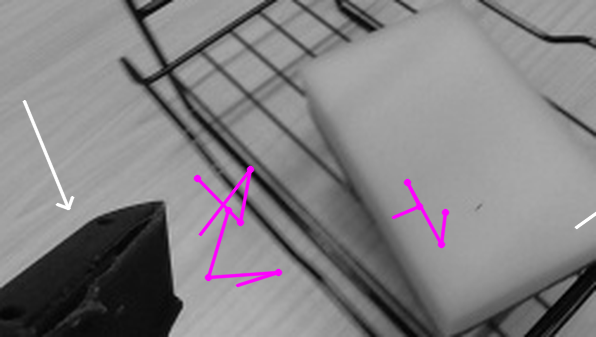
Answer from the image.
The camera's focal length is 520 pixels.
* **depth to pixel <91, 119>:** 28.9 centimetres
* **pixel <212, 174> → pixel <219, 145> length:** 1.7 centimetres
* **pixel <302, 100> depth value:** 27.2 centimetres
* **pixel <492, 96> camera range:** 17.5 centimetres
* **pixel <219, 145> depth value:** 26.6 centimetres
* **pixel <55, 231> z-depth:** 25.6 centimetres
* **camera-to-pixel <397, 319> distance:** 20.5 centimetres
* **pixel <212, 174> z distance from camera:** 25.8 centimetres
